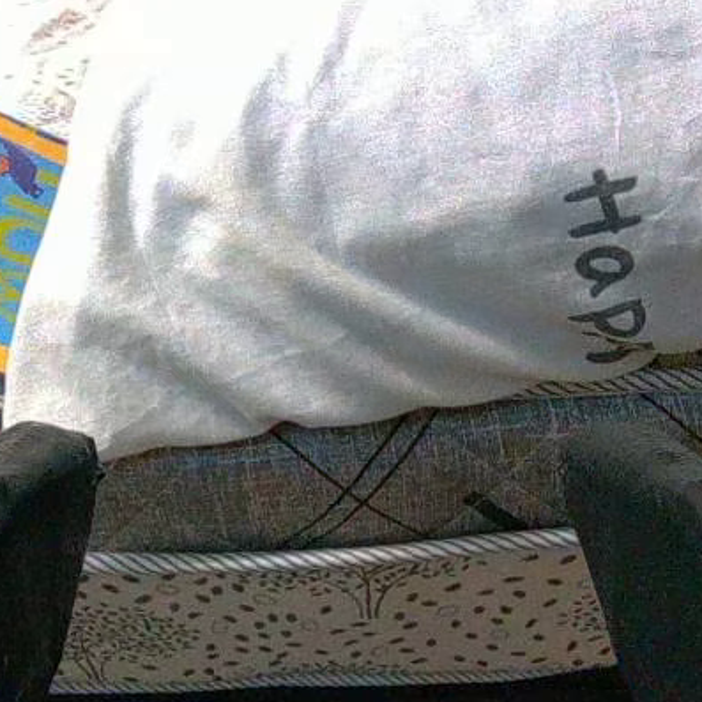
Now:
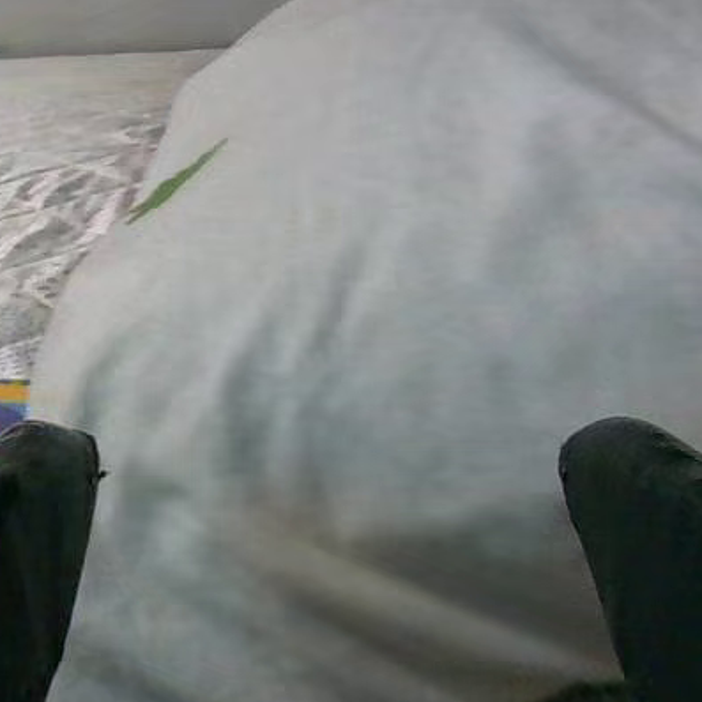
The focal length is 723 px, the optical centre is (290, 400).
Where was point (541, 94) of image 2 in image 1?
out of view
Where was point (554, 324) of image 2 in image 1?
[526, 51]
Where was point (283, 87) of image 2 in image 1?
out of view
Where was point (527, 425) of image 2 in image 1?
[496, 140]
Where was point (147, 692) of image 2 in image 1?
[178, 374]
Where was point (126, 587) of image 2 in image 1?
[160, 287]
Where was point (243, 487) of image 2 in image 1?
[258, 199]
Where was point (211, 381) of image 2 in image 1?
[232, 109]
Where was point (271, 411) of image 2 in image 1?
[283, 133]
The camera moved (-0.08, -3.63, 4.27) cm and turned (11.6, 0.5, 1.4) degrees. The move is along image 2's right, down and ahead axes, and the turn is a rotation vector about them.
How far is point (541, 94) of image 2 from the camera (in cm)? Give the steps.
In image 1: out of view, so can't triangulate
Depth by eye ≈ 18.9 cm
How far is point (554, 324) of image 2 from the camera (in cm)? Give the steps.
In image 1: (526, 51)
Lens distortion: small
Corrected for the turn = (526, 51) rotated by (-11.6, -0.5, -1.4) degrees = (496, 213)
Disparity in y = 213 − 324 = -111 px
Pixels from centre = 213 − 400 = -187 px
Depth = (focal length × move down − pixels from centre × move ahead) / disparity = (723 × (-3.63) − (-187) × 4.27) / (-111) = (-2624.49 − (-798.49)) / (-111) = -1826 / (-111) = 16.5 cm
